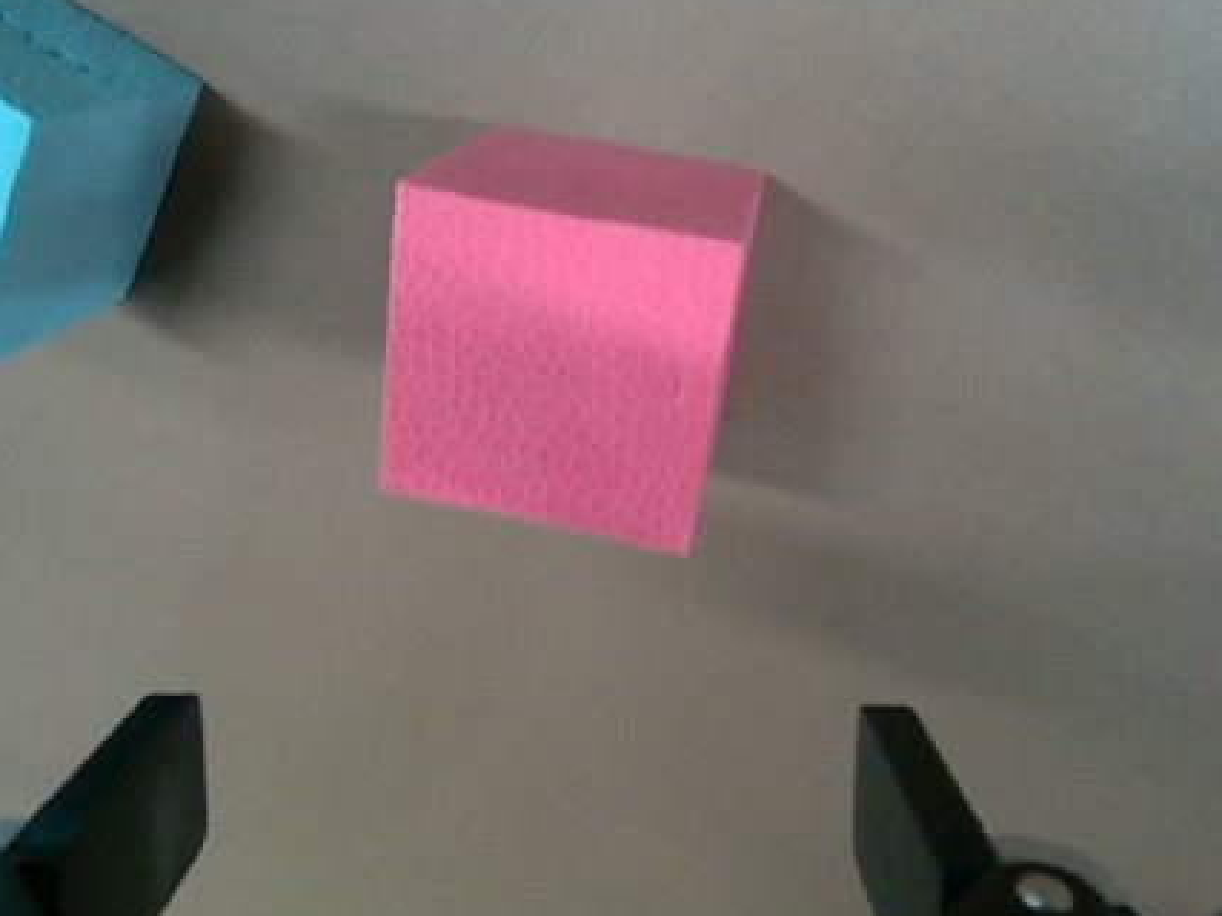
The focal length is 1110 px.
<question>The pink cube near x=562, y=336: how wide, in m?</question>
<answer>0.061</answer>
<question>What's the z-distance of the pink cube near x=562, y=336 from the camera, in m?</question>
<answer>0.194</answer>
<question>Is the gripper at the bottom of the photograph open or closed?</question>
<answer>It is open.</answer>
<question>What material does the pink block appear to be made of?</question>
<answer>It appears to be foam.</answer>
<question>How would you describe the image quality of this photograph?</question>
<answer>The image is somewhat soft and grainy, with dim, uneven lighting.</answer>
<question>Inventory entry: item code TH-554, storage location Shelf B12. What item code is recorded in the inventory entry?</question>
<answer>TH-554</answer>
